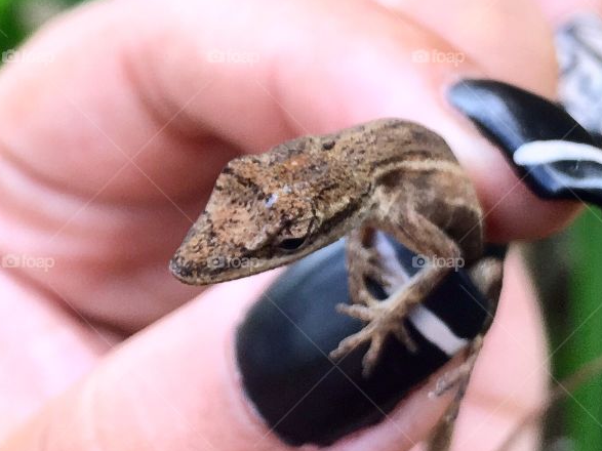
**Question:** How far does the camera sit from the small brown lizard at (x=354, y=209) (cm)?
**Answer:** 9 centimetres

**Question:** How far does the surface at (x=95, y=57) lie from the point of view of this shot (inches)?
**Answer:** 5 inches

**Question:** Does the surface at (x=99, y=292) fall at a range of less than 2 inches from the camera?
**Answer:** nope

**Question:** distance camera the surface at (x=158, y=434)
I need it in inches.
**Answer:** 3 inches

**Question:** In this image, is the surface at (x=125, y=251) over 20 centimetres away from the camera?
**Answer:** nope

